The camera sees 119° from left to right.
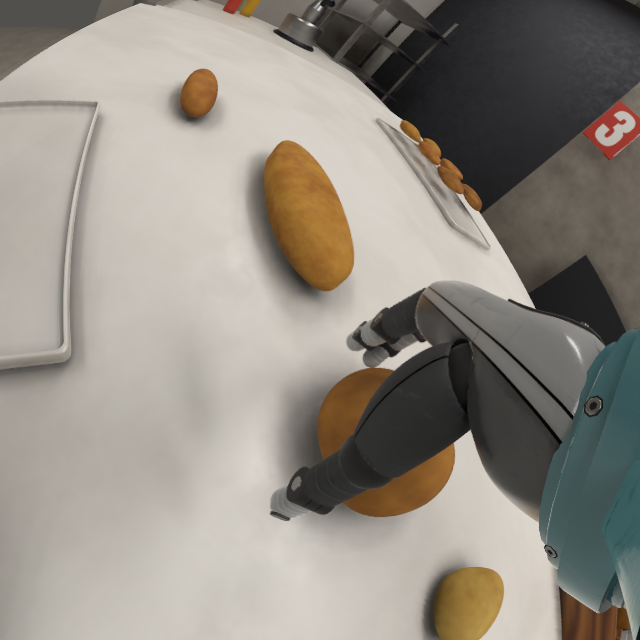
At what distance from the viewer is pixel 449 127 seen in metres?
2.362

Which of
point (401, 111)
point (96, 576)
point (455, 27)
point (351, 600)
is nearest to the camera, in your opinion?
point (96, 576)

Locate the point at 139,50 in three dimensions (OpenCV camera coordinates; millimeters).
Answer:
(-386, -576, 392)

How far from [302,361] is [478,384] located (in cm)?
21.3

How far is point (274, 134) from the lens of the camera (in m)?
0.469

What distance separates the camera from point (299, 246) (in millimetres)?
286

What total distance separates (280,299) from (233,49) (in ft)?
3.110

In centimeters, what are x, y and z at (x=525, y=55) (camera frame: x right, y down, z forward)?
(187.3, -241.0, 159.1)

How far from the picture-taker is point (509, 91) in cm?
181.1

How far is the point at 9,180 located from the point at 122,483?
0.279 metres

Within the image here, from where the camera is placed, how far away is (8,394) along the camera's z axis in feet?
0.384

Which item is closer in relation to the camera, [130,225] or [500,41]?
[130,225]

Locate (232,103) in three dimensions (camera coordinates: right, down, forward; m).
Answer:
(-0.161, -0.399, 0.453)

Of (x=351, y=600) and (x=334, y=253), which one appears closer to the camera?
(x=351, y=600)

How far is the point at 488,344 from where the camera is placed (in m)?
0.069

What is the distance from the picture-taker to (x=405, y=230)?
0.565 m

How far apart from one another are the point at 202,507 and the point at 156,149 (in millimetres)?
368

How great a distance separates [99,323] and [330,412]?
0.583 feet

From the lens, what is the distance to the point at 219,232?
0.287 m

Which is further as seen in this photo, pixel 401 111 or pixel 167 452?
pixel 401 111

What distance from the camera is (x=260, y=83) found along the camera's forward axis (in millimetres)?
593

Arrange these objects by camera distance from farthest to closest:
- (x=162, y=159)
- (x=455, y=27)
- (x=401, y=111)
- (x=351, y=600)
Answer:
(x=401, y=111) > (x=455, y=27) > (x=162, y=159) > (x=351, y=600)

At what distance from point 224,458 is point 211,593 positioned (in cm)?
9.8
